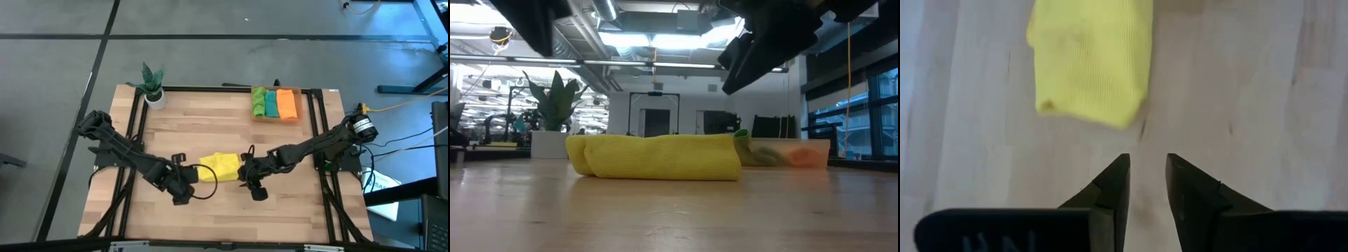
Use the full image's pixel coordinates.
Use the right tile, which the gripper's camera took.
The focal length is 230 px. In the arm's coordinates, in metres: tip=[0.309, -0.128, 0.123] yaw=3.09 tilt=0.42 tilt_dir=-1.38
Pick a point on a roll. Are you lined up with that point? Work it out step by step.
Roll: pixel (1091, 59)
Where the gripper would land: (1149, 153)
Gap right in the picture ≈ -0.050 m
Gap up in the picture ≈ 0.086 m
Picture right, in the arm's axes = (cos(yaw), sin(yaw)) = (cos(3.09), sin(3.09)) = (-0.999, 0.052)
Picture up, in the arm's axes = (-sin(yaw), cos(yaw)) = (-0.052, -0.999)
Move = gap right × picture right + gap up × picture up = -0.050 × (-0.999, 0.052) + 0.086 × (-0.052, -0.999) = (0.045, -0.089) m
Goal = tip + move = (0.309, -0.128) + (0.045, -0.089) = (0.354, -0.217) m
Distance to move = √(0.045² + (-0.089)²) = 0.100 m
Lined up (within 0.02 m)? 0.100 ≥ 0.02, so no
